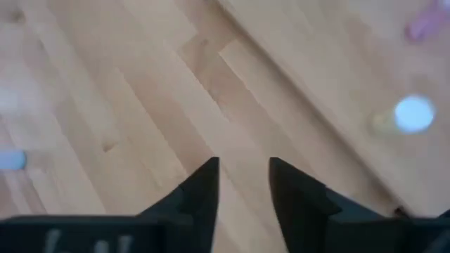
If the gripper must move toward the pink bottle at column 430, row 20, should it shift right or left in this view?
right
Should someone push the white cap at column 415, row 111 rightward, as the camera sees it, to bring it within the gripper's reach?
no
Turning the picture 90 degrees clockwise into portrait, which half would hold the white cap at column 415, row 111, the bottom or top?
bottom
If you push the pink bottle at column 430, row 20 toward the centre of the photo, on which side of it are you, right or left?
right
